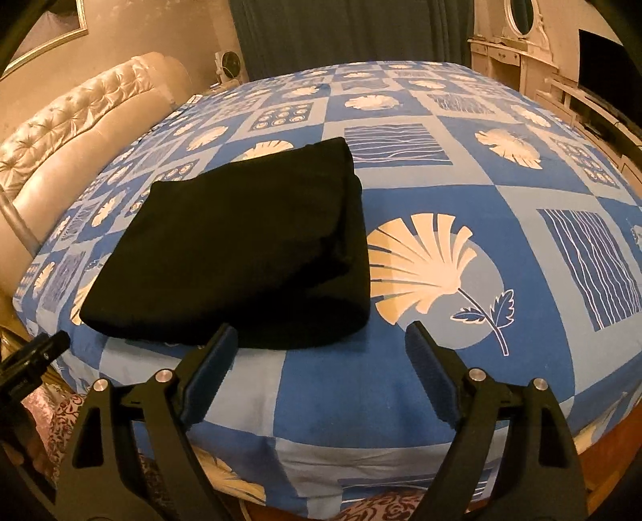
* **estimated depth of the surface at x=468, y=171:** 9.4 inches.
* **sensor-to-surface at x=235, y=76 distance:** 72.8 inches.
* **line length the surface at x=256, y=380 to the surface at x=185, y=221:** 6.1 inches.
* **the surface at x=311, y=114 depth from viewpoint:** 17.7 inches.
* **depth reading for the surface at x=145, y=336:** 6.3 inches.
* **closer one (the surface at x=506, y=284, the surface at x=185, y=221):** The surface at x=506, y=284.
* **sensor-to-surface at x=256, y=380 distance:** 5.5 inches.
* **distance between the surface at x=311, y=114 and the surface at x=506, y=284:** 18.6 inches.
